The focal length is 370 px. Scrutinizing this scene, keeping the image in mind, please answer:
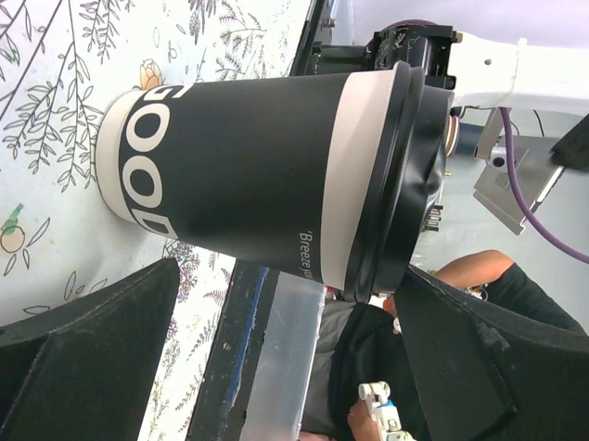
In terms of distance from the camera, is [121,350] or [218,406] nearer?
[121,350]

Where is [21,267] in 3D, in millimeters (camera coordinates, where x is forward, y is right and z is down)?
(117, -90, 15)

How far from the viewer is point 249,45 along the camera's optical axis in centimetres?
26.4

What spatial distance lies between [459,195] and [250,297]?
275.6 cm

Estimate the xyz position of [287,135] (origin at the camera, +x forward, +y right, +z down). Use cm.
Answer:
(10.9, -0.2, -2.5)

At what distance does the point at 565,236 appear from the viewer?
98.69 inches

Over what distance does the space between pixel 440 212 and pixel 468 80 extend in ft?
8.087

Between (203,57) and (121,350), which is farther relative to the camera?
(203,57)

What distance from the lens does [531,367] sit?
0.065m

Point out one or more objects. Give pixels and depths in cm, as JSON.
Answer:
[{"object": "cup", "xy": [249, 174], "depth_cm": 11.4}]

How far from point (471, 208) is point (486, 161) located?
204.4 centimetres

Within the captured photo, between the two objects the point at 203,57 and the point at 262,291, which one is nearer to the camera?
the point at 203,57

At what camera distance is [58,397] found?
7.1cm

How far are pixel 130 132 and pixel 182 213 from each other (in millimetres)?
37

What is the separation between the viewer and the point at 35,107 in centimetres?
11.4

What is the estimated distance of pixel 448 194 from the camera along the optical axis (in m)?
2.766

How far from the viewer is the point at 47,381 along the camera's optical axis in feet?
0.222

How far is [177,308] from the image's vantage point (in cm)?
21.4
